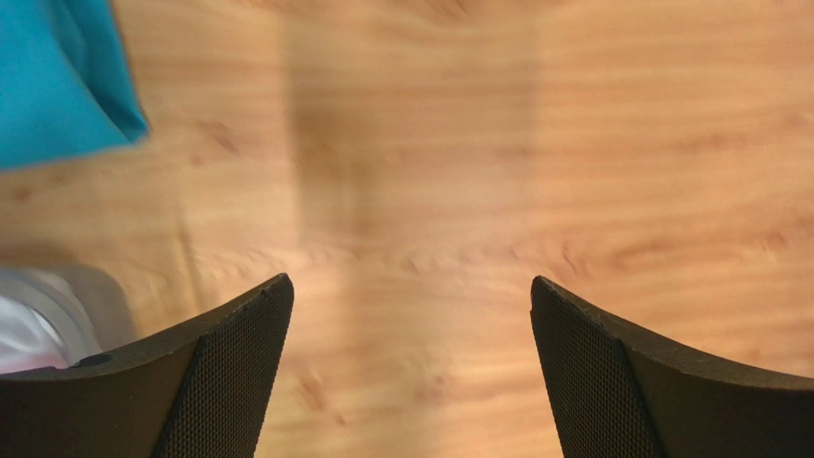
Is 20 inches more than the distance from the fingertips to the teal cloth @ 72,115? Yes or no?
Yes.
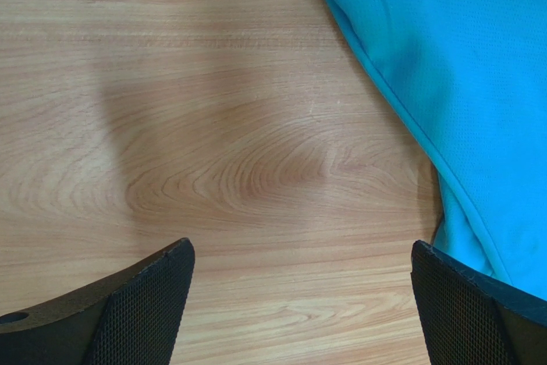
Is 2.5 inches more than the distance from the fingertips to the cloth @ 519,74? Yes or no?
No.
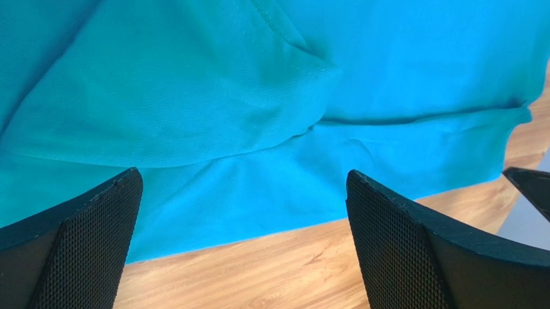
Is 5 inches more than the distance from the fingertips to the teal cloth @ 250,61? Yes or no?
Yes.
